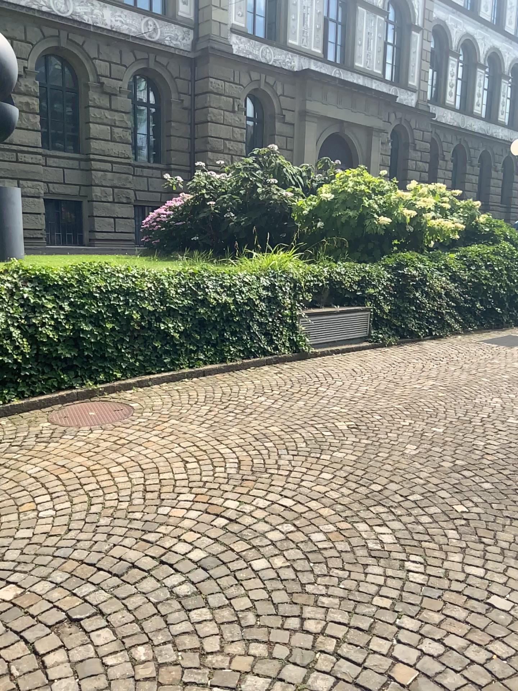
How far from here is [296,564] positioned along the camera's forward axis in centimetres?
294

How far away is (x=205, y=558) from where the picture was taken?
2.97 metres

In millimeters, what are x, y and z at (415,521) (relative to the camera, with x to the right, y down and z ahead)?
(942, 1094, 3449)

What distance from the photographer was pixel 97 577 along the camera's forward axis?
2.79m

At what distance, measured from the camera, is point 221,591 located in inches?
106

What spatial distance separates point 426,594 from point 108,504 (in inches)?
75.0

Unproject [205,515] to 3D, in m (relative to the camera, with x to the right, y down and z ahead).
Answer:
(-0.32, 1.06, 3.43)

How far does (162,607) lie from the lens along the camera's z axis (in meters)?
2.58

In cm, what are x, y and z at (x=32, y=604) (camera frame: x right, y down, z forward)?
(-102, 121, 261)

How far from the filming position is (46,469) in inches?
162

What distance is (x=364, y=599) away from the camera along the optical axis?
104 inches

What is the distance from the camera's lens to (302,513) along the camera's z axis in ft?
11.6

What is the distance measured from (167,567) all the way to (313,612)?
776 mm

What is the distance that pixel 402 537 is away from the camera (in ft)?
10.6
